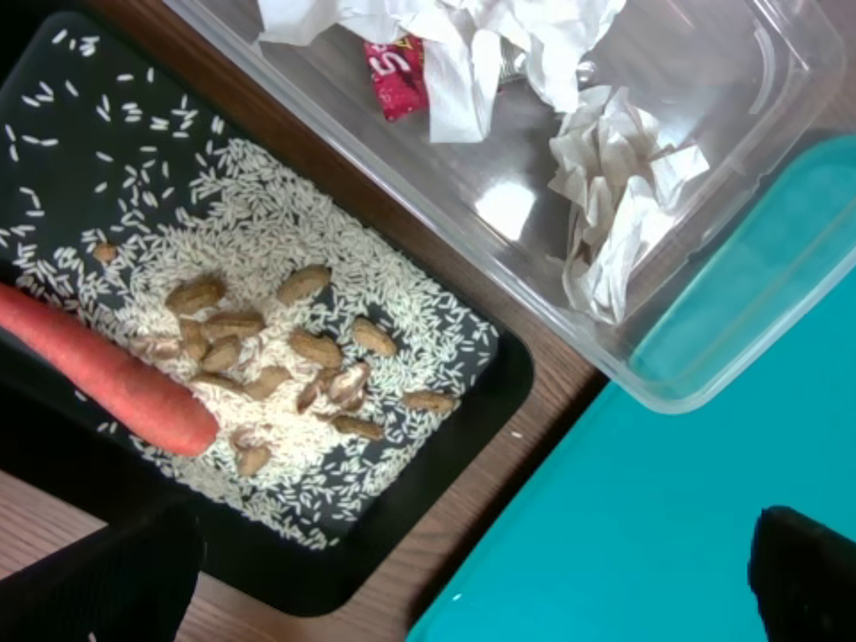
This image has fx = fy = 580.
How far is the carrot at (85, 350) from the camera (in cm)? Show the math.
Actual span ≈ 2.3 cm
Edges: (68, 378), (96, 334)
Span in pixels = √((96 − 68)² + (378 − 334)²) = 52 px
Depth = focal length × actual span ÷ span in pixels = 580 × 2.3 ÷ 52 = 25.7 cm
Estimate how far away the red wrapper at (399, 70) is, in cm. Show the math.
Actual span ≈ 2.6 cm
Edges: (393, 44), (409, 112)
Span in pixels = √((409 − 393)² + (112 − 44)²) = 70 px
Depth = focal length × actual span ÷ span in pixels = 580 × 2.6 ÷ 70 = 21.5 cm
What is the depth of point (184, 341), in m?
0.277
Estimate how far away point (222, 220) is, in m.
0.268
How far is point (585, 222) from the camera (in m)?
0.244
